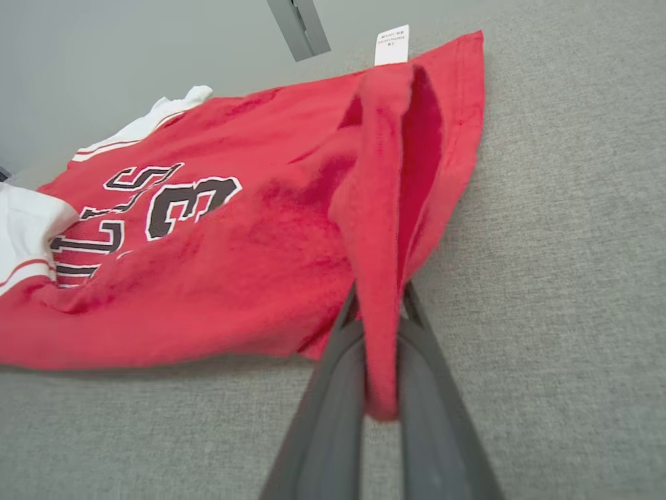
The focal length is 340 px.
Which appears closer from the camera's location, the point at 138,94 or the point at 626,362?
the point at 626,362

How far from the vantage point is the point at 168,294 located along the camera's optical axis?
182 mm

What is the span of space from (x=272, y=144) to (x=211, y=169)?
45 mm

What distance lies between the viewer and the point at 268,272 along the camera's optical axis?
16.2cm

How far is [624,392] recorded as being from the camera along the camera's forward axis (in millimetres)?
99

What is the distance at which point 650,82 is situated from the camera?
0.533 ft

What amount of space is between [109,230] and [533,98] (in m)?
0.286

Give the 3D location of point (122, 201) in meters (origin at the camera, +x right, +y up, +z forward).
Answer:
(-0.155, 0.036, 0.269)

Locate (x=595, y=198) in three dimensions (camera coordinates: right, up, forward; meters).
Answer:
(0.113, 0.022, 0.136)

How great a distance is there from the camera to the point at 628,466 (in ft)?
0.297

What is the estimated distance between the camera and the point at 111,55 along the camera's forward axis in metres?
0.733

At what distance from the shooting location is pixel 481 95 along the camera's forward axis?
192 millimetres

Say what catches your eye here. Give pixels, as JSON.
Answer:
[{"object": "garment", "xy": [379, 278]}]

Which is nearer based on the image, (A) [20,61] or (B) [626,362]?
(B) [626,362]

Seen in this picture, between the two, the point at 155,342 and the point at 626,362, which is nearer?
the point at 626,362

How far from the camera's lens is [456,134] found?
0.177 metres

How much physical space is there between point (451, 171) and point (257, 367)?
128 mm

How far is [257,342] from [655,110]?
0.221 m
